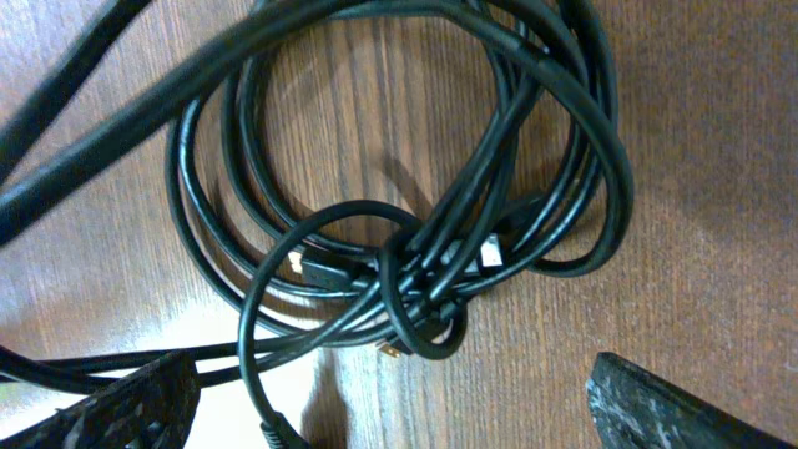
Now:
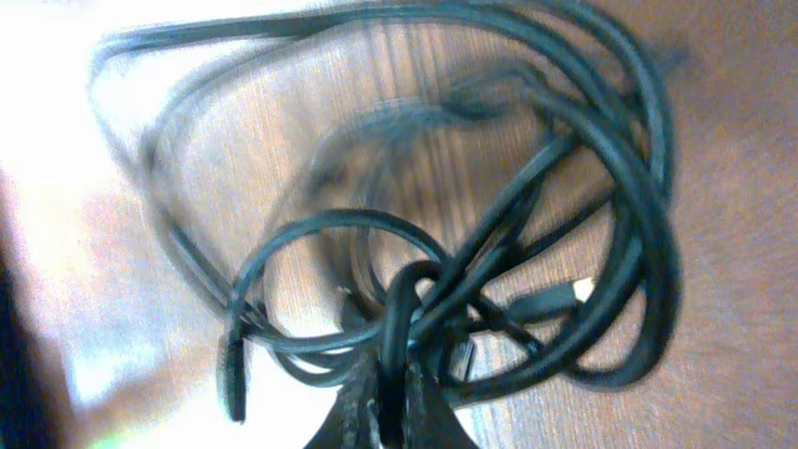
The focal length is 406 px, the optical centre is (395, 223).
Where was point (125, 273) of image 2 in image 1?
out of view
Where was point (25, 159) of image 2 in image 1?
out of view
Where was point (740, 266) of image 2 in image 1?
[733, 246]
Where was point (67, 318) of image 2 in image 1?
out of view
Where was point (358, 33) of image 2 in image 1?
out of view
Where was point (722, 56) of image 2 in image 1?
out of view
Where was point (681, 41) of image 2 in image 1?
out of view
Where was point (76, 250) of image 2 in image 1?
out of view
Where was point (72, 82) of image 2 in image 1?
out of view
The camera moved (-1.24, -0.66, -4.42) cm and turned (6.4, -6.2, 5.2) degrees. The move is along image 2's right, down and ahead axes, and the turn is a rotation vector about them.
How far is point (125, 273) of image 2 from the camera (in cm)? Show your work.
In image 1: out of view, so can't triangulate
Depth by eye ≈ 27.2 cm
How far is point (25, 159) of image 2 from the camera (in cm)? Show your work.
In image 1: out of view, so can't triangulate
Depth by eye ≈ 29.6 cm
